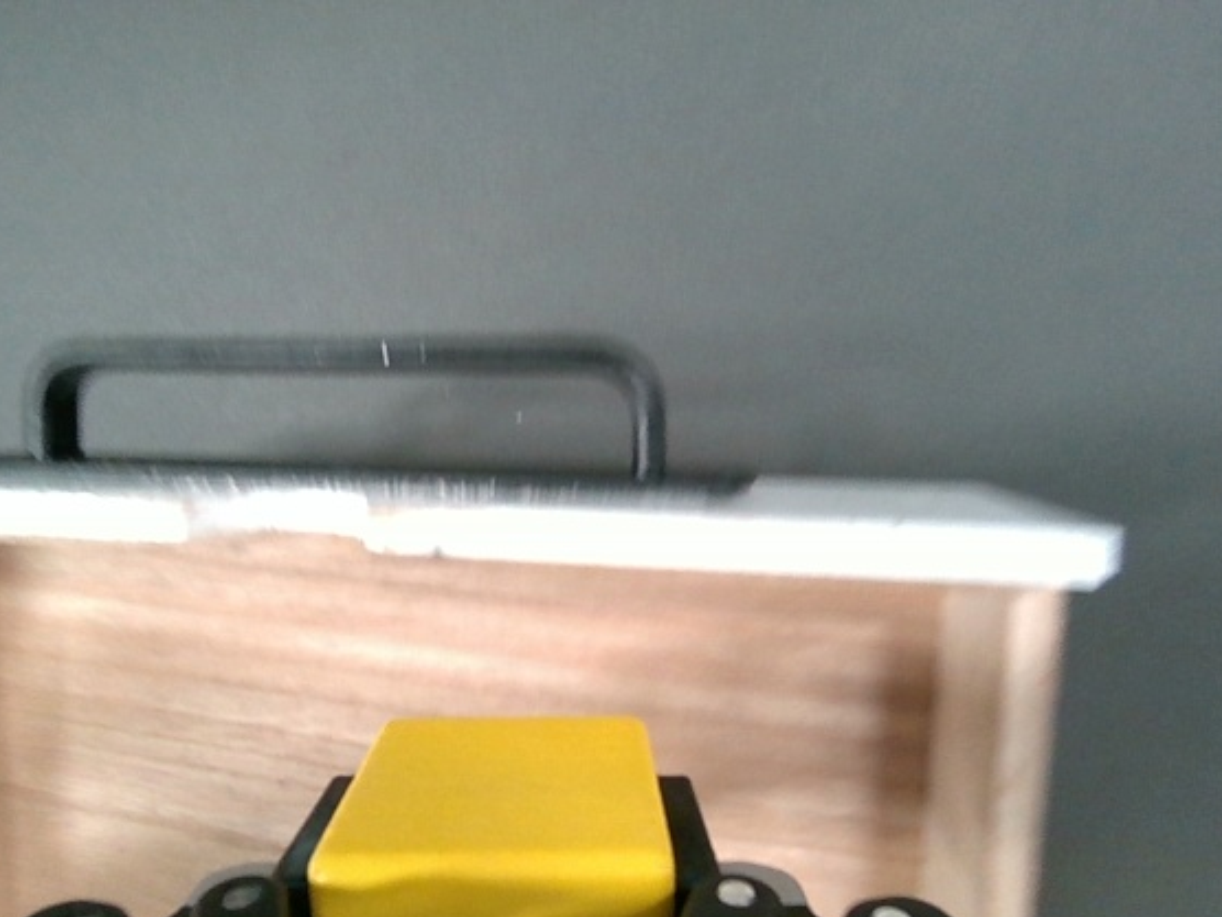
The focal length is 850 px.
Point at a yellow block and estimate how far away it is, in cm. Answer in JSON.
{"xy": [491, 869], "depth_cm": 10.8}
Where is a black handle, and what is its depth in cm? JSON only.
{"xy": [62, 374], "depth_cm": 31.6}
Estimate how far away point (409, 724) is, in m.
0.153
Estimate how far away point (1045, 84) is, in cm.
28.3
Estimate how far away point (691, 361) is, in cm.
32.2
